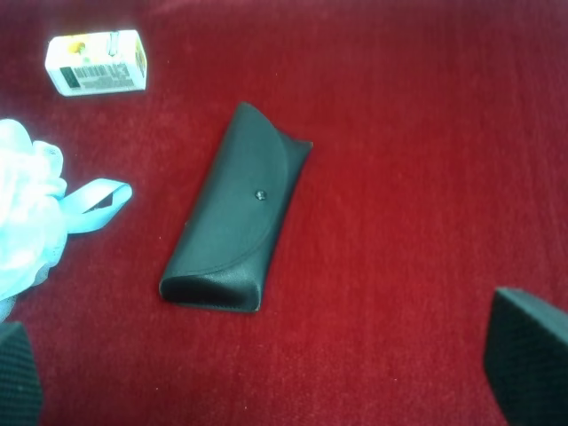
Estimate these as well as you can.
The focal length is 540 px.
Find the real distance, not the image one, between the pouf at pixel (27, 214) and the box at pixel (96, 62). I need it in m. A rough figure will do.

0.18 m

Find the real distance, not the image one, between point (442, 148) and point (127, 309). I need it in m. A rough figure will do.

0.28 m

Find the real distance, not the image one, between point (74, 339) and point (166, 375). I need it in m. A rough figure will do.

0.07 m

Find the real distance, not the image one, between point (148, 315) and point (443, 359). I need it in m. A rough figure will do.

0.20 m

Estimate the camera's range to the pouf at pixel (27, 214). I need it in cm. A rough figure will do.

35 cm

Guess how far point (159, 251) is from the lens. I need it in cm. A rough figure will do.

41 cm

